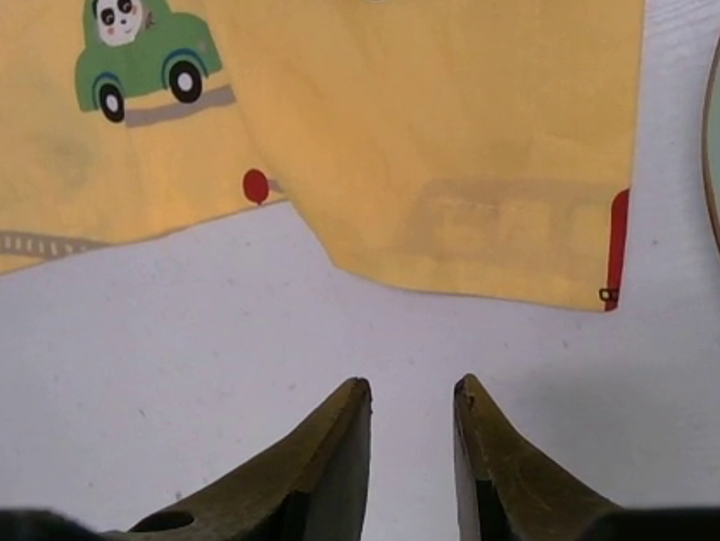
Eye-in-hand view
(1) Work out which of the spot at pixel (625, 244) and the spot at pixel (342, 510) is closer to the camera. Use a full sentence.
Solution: Comparing how far the spot at pixel (625, 244) and the spot at pixel (342, 510) are from the camera, the nearer is the spot at pixel (342, 510).
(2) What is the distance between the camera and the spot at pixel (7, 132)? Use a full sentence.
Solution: The distance from the camera to the spot at pixel (7, 132) is 35.9 cm.
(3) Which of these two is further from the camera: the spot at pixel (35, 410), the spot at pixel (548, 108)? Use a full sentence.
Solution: Comparing the spot at pixel (548, 108) and the spot at pixel (35, 410), the more distant object is the spot at pixel (35, 410).
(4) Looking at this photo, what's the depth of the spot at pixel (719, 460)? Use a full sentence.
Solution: In this image, the depth of the spot at pixel (719, 460) is roughly 20.6 cm.
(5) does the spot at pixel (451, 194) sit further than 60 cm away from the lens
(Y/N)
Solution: N
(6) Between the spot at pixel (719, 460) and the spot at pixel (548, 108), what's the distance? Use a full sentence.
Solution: The vector from the spot at pixel (719, 460) to the spot at pixel (548, 108) has a length of 12.6 cm.
